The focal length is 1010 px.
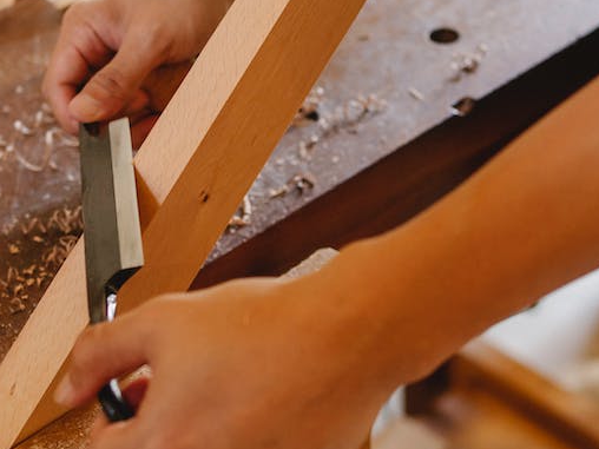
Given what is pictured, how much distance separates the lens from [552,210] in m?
0.45

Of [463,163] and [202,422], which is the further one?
[463,163]

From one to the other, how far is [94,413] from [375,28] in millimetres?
484

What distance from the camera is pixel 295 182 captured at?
0.81 m

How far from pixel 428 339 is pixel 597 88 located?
0.14 m

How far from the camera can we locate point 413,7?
39.1 inches

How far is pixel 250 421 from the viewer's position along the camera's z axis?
1.49ft

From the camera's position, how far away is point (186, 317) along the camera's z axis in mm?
476

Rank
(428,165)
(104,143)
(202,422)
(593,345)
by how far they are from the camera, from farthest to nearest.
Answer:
(593,345), (428,165), (104,143), (202,422)

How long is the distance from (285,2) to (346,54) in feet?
1.06

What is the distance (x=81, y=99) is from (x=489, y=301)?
412mm

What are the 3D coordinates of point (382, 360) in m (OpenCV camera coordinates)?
(0.04, 0.06, 0.46)

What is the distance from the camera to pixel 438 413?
5.96ft

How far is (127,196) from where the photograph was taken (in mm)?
627

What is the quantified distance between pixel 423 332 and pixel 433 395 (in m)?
1.39

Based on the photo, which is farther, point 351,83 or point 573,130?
point 351,83

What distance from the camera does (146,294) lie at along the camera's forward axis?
68 centimetres

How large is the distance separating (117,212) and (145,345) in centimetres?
15

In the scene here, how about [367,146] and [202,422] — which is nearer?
[202,422]

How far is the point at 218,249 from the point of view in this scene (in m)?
0.76

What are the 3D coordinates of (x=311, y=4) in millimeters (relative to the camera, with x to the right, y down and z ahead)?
(8, -140, 637)

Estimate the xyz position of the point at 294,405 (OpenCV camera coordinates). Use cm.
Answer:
(0, 8, 45)

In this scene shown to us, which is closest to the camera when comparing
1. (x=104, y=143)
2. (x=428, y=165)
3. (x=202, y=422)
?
(x=202, y=422)
